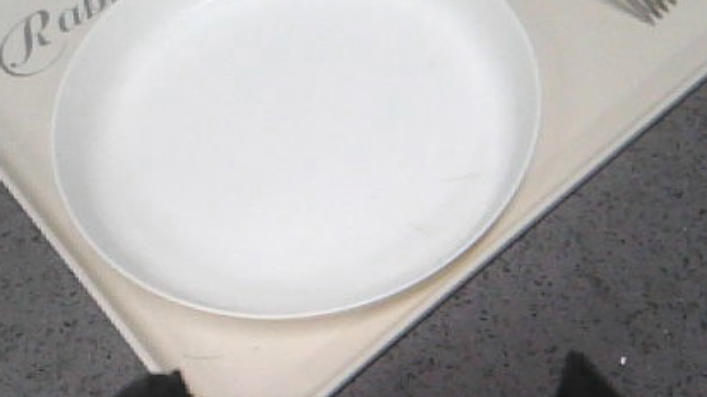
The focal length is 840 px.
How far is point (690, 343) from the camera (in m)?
0.280
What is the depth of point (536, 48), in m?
0.346
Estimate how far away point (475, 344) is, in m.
0.286
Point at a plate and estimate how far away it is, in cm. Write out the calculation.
Pixel: (297, 122)
Edges: (53, 121), (538, 121)
Size in pixels = 538 - 53 = 485 px
True size ~ 18.4 cm
Depth = focal length * true size / size in pixels = 840 * 18.4 / 485 = 31.9 cm
